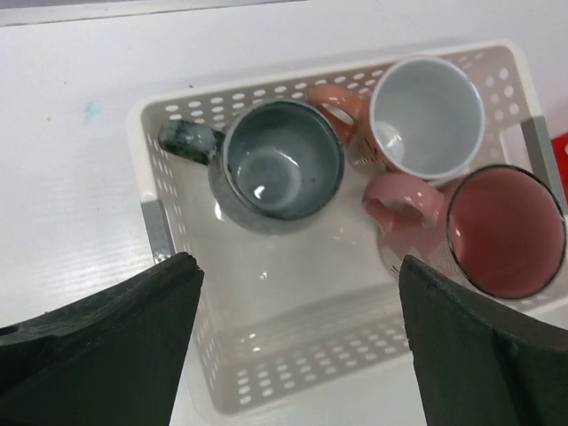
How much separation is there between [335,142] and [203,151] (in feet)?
0.283

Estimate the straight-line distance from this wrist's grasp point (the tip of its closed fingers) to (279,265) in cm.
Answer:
17.9

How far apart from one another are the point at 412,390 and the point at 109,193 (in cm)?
30.9

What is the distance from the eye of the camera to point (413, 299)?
0.127 meters

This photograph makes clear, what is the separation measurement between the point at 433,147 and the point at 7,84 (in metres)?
0.326

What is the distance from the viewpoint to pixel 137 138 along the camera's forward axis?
238mm

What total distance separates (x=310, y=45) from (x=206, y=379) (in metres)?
0.286

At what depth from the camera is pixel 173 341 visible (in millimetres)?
126

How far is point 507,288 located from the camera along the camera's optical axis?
225mm

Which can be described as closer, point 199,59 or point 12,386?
point 12,386

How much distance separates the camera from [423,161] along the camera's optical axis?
26.1cm

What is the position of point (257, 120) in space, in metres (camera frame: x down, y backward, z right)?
(-0.063, -0.263, -0.017)

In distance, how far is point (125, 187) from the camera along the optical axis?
31.7 centimetres

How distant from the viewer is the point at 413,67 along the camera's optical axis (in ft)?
0.804

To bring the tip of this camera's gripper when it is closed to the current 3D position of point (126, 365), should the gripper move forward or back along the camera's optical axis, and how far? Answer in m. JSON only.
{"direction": "back", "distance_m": 0.053}

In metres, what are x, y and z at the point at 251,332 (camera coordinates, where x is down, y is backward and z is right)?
(0.099, -0.320, -0.026)

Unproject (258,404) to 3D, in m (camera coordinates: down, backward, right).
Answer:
(0.123, -0.247, -0.016)

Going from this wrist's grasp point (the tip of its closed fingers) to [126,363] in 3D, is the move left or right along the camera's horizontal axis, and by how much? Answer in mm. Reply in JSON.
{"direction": "left", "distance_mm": 44}

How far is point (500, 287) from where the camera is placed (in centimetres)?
22.7

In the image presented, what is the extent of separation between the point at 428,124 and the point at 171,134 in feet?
0.563

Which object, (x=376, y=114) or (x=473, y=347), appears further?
(x=376, y=114)

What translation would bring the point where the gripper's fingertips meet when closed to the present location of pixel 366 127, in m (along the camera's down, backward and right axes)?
(-0.073, -0.093, 0.047)

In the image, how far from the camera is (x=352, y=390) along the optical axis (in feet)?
1.077

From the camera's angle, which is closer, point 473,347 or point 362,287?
point 473,347

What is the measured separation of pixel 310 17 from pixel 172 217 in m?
0.223

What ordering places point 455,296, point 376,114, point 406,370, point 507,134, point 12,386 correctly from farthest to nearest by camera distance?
point 406,370, point 507,134, point 376,114, point 455,296, point 12,386

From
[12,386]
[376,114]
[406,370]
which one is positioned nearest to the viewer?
[12,386]
